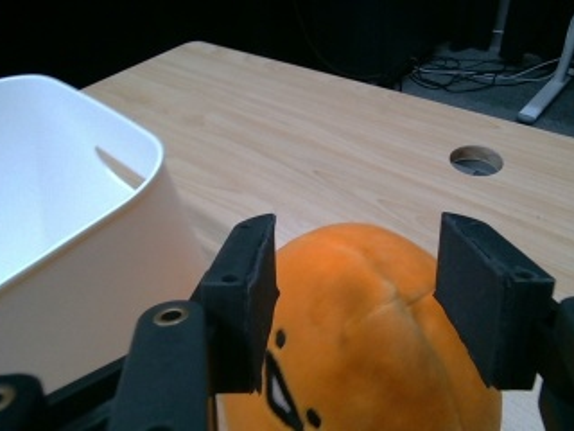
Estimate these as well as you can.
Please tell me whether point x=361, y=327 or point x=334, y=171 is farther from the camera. point x=334, y=171
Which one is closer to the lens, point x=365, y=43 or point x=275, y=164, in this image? point x=275, y=164
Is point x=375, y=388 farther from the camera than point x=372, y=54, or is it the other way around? point x=372, y=54
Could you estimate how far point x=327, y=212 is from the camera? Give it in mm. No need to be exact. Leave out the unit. 339
